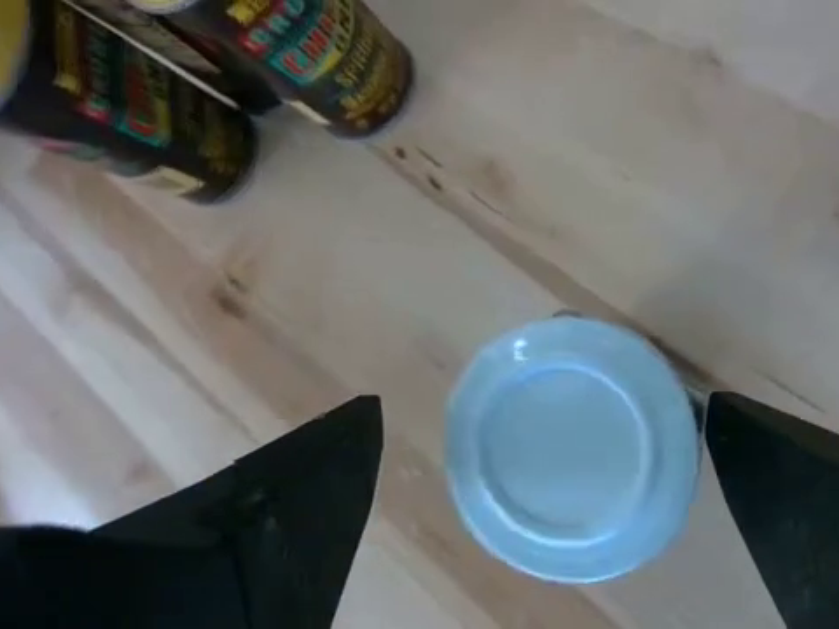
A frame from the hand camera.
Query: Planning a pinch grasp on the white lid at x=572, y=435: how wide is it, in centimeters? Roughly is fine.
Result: Maybe 4 centimeters.
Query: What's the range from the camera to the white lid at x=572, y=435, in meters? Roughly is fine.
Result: The white lid at x=572, y=435 sits about 0.10 meters away.
